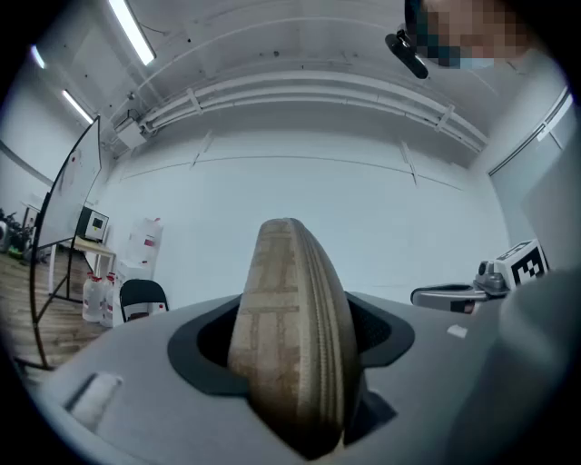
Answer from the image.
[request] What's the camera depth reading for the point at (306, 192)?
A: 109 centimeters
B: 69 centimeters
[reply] A
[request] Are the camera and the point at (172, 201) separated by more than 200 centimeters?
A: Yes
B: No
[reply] B
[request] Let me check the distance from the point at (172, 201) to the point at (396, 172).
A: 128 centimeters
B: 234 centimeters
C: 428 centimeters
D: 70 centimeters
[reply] B
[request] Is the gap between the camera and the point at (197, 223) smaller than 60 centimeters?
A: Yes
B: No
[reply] B
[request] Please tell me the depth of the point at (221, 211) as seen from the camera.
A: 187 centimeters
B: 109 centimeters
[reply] B
